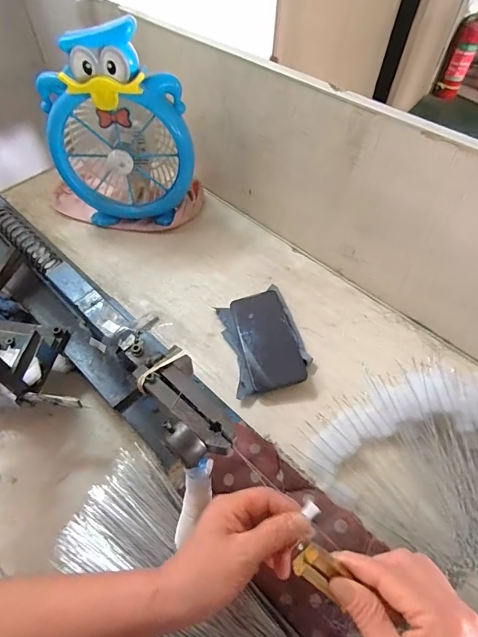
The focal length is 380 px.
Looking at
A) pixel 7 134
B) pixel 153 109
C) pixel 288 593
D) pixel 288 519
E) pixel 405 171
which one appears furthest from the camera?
pixel 7 134

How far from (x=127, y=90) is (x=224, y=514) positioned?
556 mm

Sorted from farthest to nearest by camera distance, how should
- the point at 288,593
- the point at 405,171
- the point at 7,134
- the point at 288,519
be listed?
1. the point at 7,134
2. the point at 405,171
3. the point at 288,593
4. the point at 288,519

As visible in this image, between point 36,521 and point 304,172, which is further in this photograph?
point 304,172

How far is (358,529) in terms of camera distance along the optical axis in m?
0.373

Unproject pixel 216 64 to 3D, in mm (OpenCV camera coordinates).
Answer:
(-33, -378, 565)

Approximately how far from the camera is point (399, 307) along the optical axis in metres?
0.609

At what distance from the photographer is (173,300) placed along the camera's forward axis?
0.623 metres

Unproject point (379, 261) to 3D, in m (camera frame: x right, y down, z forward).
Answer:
(0.217, -0.089, 0.589)

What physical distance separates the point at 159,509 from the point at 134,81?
560 mm

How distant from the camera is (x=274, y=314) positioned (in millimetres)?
580

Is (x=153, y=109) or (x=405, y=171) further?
(x=153, y=109)

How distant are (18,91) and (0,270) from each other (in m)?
0.766

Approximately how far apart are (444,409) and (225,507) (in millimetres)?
305

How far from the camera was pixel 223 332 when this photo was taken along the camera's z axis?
583 mm

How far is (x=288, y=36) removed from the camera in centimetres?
149.6

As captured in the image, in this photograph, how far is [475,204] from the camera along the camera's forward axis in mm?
441

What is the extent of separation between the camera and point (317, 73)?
1.781m

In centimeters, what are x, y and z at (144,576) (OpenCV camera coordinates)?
(-7.1, 19.3, 28.5)

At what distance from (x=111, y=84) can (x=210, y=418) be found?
1.580ft

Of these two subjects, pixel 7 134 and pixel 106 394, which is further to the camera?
pixel 7 134

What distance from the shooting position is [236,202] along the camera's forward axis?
2.411 feet

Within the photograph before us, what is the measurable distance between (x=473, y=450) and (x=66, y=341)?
53.1 centimetres
